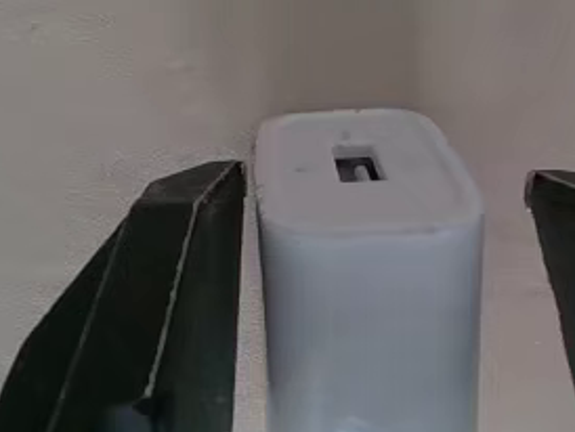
Prompt: I'd like the distance from the camera to the small white boxy charger at pixel column 368, row 303. (Unit: cm) Round it. Leave out the unit. Not visible? Then just say "skip".
Response: 9

